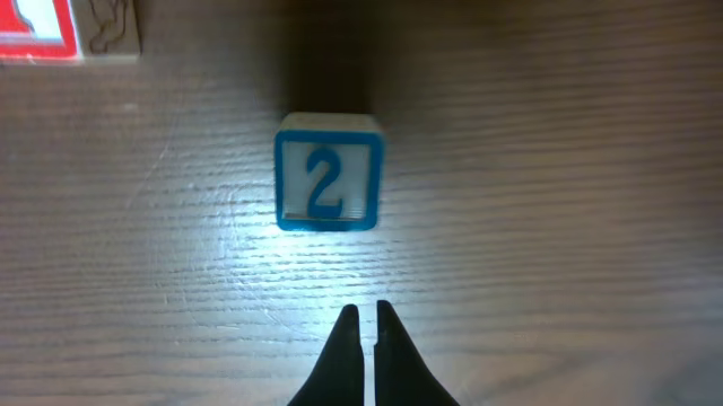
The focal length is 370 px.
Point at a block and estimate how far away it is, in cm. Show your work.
Pixel: (328, 144)
Opposite edges: (276, 171), (381, 171)
Apparent size = 381 - 276 = 105 px
Actual size ≈ 2.9 cm
Distance = focal length · actual size / apparent size = 370 · 2.9 / 105 = 10.2 cm
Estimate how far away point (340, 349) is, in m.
0.071
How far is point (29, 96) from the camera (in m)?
0.116
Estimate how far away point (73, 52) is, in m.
0.086
